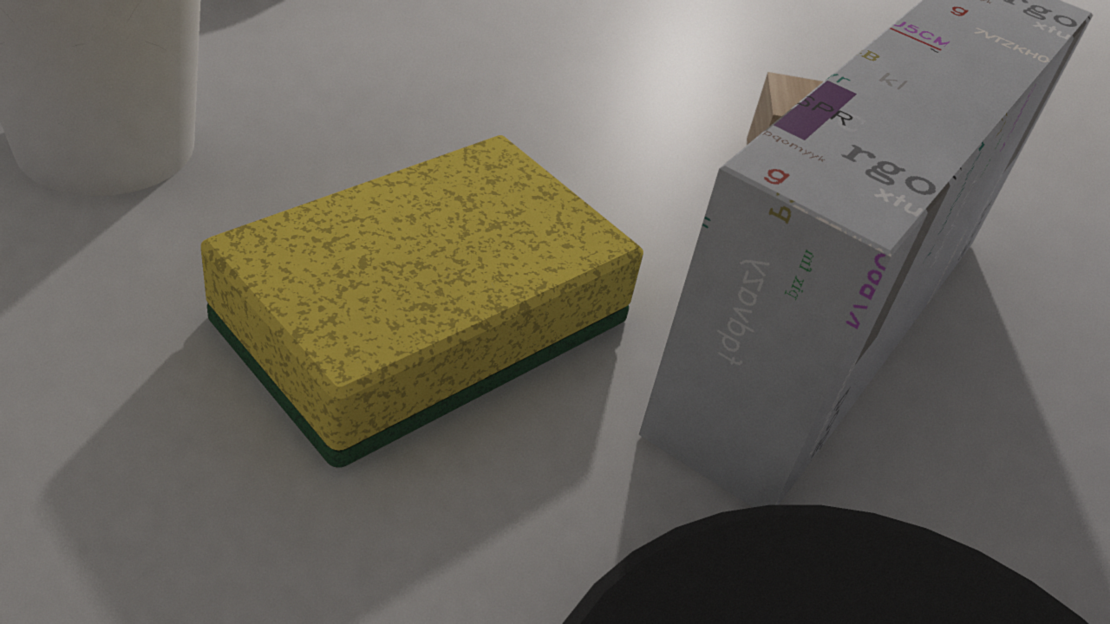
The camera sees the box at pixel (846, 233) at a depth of 22.3 cm.
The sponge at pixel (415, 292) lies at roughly 28.2 cm from the camera.
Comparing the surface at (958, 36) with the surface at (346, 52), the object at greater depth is the surface at (346, 52).
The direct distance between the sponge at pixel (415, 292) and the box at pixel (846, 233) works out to 11.4 cm.
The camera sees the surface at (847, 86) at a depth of 26.7 cm.
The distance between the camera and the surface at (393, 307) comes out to 27.6 cm.
